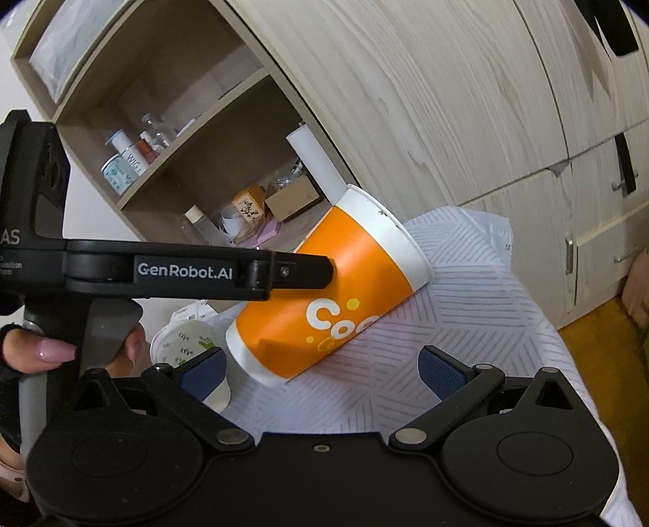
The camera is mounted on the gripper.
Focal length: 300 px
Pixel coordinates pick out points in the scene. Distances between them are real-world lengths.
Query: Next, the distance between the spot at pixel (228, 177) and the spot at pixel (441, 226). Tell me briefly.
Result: Looks like 71.5 centimetres.
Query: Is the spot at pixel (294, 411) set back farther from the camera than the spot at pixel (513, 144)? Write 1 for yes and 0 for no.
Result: 0
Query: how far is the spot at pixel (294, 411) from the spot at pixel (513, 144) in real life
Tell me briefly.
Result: 49.6 centimetres
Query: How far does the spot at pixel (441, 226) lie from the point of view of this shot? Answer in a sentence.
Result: Its depth is about 25.0 centimetres.
